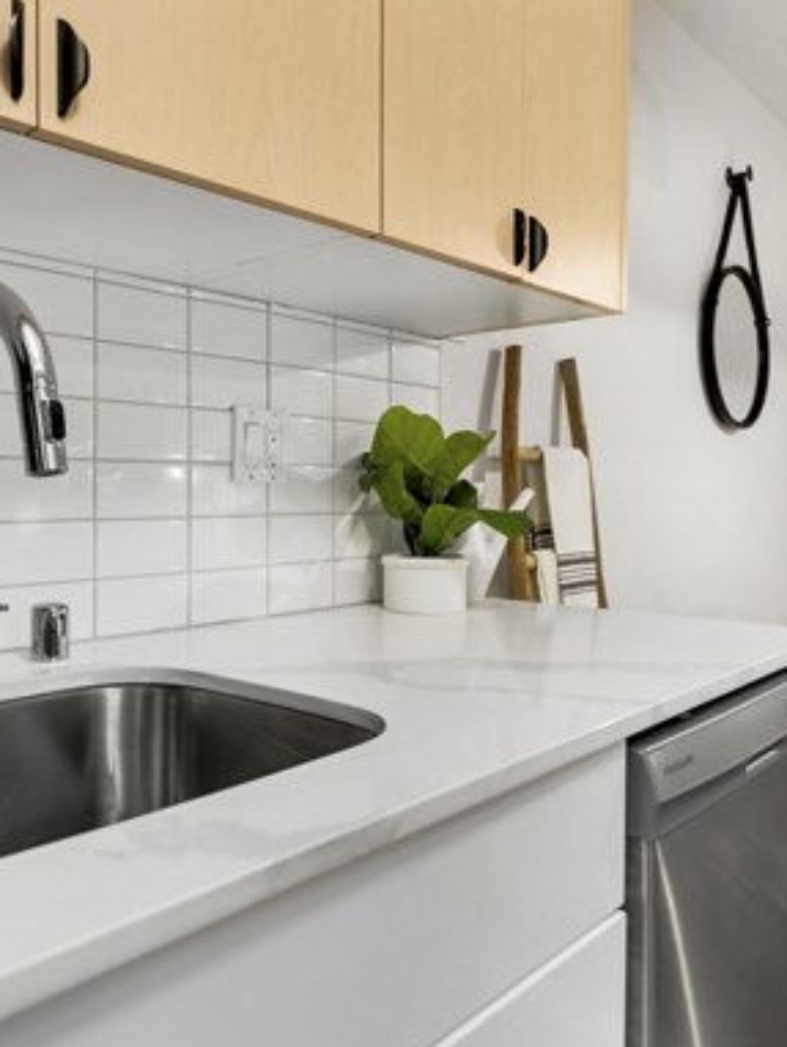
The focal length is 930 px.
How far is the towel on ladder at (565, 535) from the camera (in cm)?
207.6
